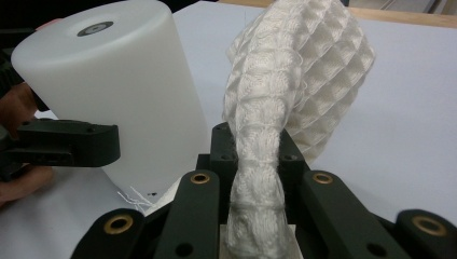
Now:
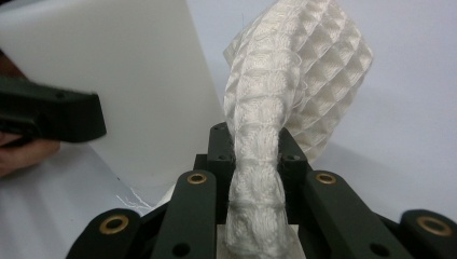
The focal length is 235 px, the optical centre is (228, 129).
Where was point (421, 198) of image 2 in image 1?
hidden
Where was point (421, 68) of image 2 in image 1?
[385, 95]
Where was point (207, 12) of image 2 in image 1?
[200, 34]
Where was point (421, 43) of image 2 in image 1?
[388, 72]
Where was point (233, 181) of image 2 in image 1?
moved
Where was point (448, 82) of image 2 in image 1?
[406, 109]
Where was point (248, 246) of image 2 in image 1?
moved
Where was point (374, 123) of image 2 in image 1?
[338, 144]
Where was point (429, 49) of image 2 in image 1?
[394, 77]
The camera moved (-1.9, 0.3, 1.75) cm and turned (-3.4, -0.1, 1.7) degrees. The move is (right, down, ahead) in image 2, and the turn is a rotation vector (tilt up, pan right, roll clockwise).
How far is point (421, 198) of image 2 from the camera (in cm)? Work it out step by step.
In image 1: hidden, so can't triangulate
Estimated depth ≈ 13.5 cm
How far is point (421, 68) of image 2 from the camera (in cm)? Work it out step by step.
In image 1: (385, 95)
Lens distortion: small
With the camera's turn undone = (385, 95) rotated by (3.4, 0.1, -1.7) degrees = (386, 76)
Shift in x = 386 - 421 = -35 px
Pixels from centre = 386 - 228 = 158 px
Depth = (focal length · move right - pixels from centre · move ahead) / shift = (235 · (-1.9) - 158 · 1.75) / (-35) = (-446.5 - 276.5) / (-35) = -723 / (-35) = 20.7 cm
